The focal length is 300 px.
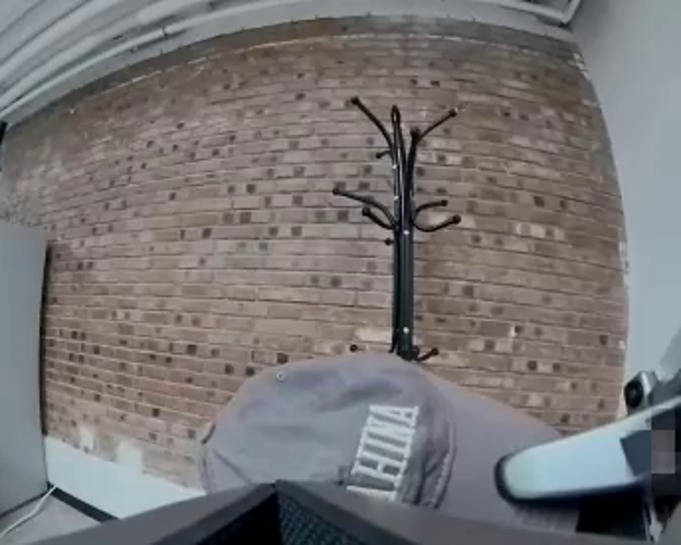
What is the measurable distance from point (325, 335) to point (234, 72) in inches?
51.86

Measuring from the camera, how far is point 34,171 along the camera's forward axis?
1.316 metres

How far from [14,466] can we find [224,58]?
237.8 cm

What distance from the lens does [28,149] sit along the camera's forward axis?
1.362 m

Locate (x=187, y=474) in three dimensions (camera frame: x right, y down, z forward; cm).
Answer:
(-63.2, 85.4, 96.8)

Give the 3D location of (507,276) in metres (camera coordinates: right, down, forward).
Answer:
(0.619, -0.002, 1.085)

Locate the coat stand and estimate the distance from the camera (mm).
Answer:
(400, 224), 822 mm

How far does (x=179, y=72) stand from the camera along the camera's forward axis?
1343 mm

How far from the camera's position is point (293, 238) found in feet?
3.744

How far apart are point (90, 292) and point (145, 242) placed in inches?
16.03

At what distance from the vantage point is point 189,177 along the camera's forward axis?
121.5 centimetres

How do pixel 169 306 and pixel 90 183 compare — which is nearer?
pixel 169 306

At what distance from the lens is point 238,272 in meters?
1.125

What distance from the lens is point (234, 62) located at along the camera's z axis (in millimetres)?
1325

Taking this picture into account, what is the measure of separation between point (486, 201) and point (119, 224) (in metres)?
1.581

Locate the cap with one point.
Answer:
[355,423]

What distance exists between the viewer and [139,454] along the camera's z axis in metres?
0.985

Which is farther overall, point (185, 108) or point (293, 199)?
point (185, 108)
